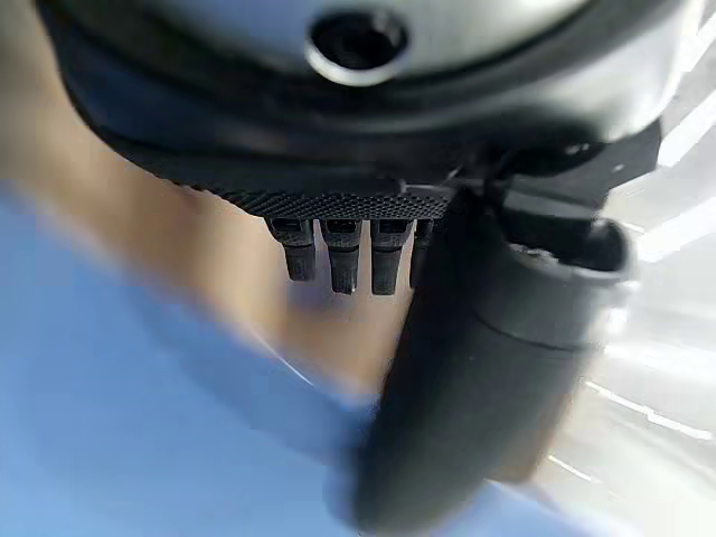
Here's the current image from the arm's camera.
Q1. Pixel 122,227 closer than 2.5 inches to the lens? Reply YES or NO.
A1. NO

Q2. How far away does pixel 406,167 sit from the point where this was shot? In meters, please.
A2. The depth is 0.052 meters.

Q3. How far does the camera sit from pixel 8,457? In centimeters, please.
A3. Its depth is about 9.5 centimeters.

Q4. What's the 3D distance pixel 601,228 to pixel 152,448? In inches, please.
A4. Somewhere around 5.3 inches.

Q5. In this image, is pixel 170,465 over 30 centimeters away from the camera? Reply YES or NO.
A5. NO

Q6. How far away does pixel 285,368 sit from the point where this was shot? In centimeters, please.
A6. Close to 11.0 centimeters.

